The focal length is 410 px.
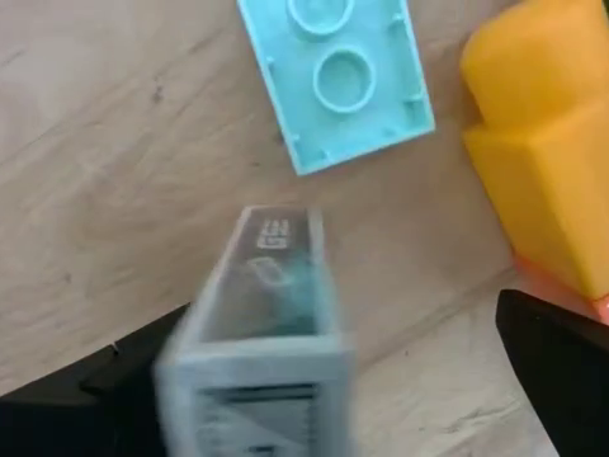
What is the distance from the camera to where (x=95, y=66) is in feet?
0.346

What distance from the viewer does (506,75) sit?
91 mm

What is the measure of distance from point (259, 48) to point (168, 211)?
5.0 cm

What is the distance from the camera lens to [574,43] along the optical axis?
0.083 metres

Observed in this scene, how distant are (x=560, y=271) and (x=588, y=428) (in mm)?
43

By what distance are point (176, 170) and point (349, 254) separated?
0.179 ft

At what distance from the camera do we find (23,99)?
107 millimetres

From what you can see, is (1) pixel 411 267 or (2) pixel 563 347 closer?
(2) pixel 563 347

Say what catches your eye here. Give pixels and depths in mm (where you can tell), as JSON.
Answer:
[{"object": "yellow block", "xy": [584, 179], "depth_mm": 89}, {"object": "white card pack", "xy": [260, 343]}, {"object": "pale blue flat block", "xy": [336, 76], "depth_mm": 103}]

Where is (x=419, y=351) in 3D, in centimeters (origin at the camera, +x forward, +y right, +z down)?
(13.4, 3.8, 4.1)

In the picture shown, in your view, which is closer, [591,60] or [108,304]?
[591,60]

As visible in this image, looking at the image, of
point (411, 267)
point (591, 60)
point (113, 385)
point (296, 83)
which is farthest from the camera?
point (411, 267)

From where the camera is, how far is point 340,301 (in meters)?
0.128

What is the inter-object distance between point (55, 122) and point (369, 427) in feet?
0.446

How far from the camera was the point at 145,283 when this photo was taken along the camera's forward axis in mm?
124

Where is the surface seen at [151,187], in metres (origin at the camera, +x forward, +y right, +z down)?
(0.115, -0.042, -0.011)

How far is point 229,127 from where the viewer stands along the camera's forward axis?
11.1 cm

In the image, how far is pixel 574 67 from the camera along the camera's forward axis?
0.276 feet
